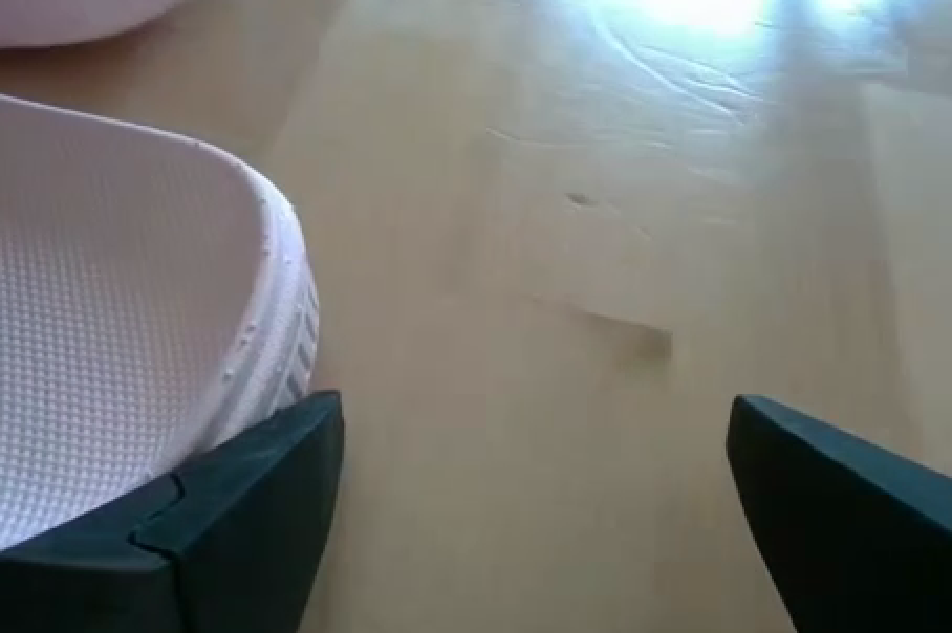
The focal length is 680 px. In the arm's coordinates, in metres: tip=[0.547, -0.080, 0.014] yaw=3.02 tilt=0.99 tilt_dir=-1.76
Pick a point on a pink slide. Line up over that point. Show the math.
Pink slide: at (49, 302)
Where the gripper would land: (509, 458)
Error right in the image ≈ -0.083 m
Error up in the image ≈ 0.021 m
Image right, in the arm's axes = (cos(yaw), sin(yaw)) = (cos(3.02), sin(3.02)) = (-0.993, 0.121)
Image up, in the arm's axes = (-sin(yaw), cos(yaw)) = (-0.121, -0.993)
Move = error right * image right + error up * image up = -0.083 * (-0.993, 0.121) + 0.021 * (-0.121, -0.993) = (0.080, -0.031) m
Target = tip + move = (0.547, -0.080) + (0.080, -0.031) = (0.627, -0.111) m
Length of the move = sqrt(0.080^2 + (-0.031)^2) = 0.086 m
Already lined up (within 0.02 m)? 0.086 >= 0.02, so no
